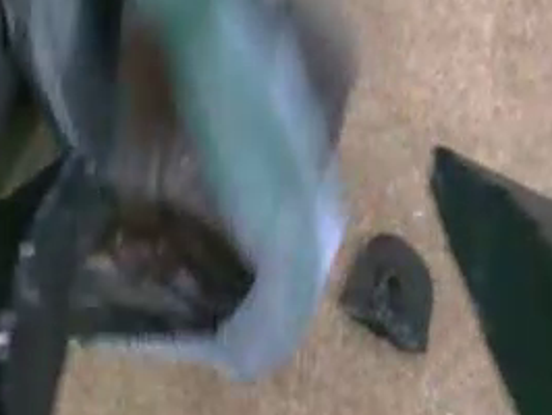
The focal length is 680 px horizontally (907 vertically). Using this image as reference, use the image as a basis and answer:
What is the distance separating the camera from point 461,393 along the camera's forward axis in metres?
0.467

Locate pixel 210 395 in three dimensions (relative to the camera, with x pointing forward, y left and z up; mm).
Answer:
(430, 44, -90)

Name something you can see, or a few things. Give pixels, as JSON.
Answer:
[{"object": "thin glossy black garbage bag", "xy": [156, 38]}]

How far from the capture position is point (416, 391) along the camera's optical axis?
1.514 ft

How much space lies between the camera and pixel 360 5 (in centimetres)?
53.5

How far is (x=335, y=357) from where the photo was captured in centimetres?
45.6

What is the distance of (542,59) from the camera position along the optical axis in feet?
1.818

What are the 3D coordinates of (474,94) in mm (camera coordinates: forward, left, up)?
(533, -147, 65)

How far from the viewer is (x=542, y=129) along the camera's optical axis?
0.536 meters

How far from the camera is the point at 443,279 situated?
0.488 m

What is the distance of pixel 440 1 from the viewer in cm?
55.0
